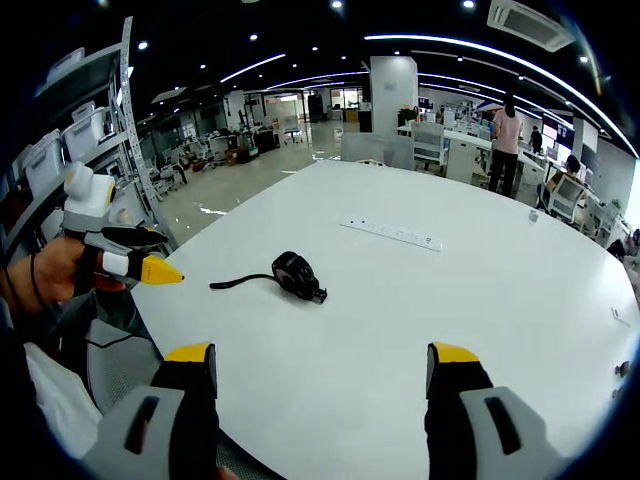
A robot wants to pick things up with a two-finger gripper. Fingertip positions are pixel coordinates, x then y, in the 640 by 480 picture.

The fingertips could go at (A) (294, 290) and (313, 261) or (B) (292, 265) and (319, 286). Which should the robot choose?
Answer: A

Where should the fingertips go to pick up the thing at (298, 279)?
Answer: [[270, 274], [314, 265]]

